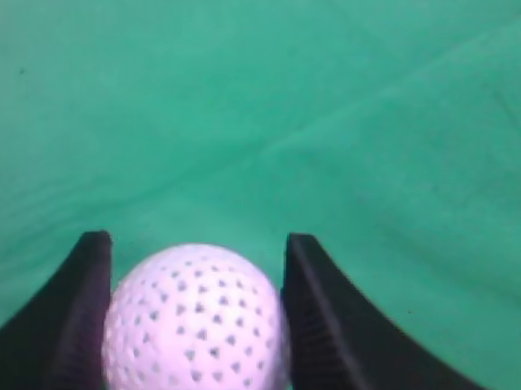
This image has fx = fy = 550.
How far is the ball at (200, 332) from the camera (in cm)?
10.1
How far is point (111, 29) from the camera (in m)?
0.193
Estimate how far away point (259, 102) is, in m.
0.191
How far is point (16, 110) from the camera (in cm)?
20.2
